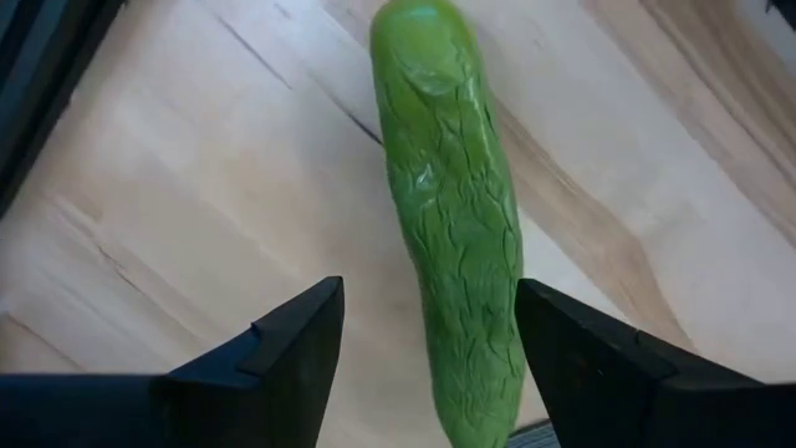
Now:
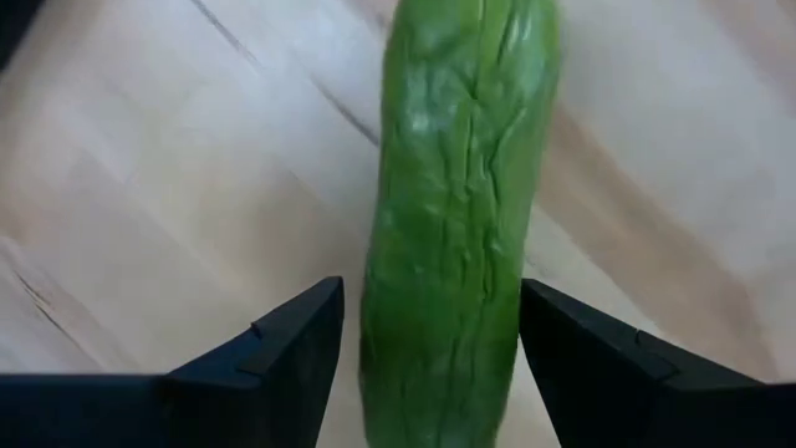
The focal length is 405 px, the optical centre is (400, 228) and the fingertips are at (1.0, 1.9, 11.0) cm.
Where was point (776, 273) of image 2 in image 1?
[663, 231]
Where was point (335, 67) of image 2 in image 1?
[334, 74]
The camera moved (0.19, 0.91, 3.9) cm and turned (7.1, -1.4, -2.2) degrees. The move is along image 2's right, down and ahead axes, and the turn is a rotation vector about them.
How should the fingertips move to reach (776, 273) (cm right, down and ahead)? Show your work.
In image 1: (663, 231)
Lens distortion: small
With the camera's turn undone = (663, 231) rotated by (-7.1, 1.4, 2.2) degrees = (679, 293)
Shift in x = 679 - 776 = -97 px
Pixels from centre = 679 - 400 = 279 px
Depth = (focal length · move right - pixels from centre · move ahead) / shift = (405 · 0.19 - 279 · 3.9) / (-97) = (76.95 - 1088.1) / (-97) = -1011.15 / (-97) = 10.4 cm
Right of the camera ≈ 9.8 cm
Down from the camera ≈ 1.2 cm
From the fingertips = (right, down, depth) - fingertips = (9.8, 1.2, 10.4) - (1.0, 1.9, 11.0) = (8.8, -0.7, -0.6) cm
Would closing now pinch that exact spot? no
